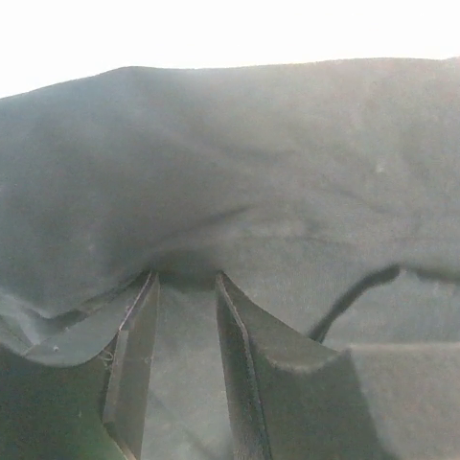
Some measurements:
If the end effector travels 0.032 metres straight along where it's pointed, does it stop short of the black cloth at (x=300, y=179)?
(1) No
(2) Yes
1
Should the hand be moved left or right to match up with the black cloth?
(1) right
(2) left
1
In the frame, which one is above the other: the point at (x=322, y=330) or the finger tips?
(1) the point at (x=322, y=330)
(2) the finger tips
2
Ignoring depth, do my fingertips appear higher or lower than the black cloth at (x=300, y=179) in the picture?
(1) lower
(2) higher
1
